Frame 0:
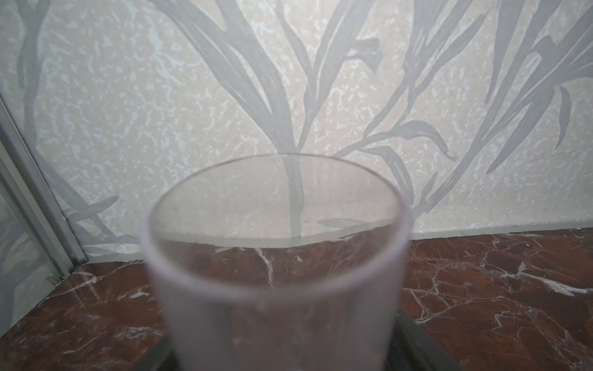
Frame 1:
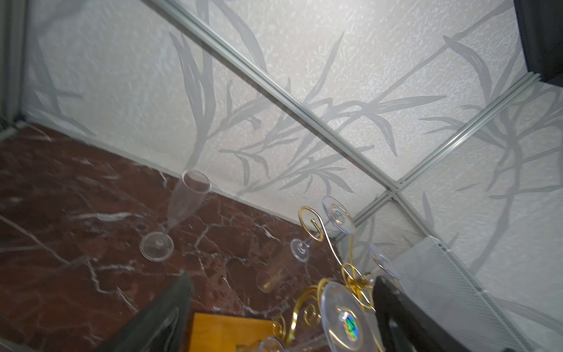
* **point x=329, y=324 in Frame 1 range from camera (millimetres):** 162
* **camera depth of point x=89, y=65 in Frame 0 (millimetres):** 267
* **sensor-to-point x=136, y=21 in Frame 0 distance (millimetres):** 253
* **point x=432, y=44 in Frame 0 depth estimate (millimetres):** 284
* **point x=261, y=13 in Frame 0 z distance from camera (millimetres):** 259
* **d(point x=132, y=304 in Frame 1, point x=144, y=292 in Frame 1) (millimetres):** 25
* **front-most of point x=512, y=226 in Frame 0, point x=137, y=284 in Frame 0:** point x=137, y=284 in Frame 0
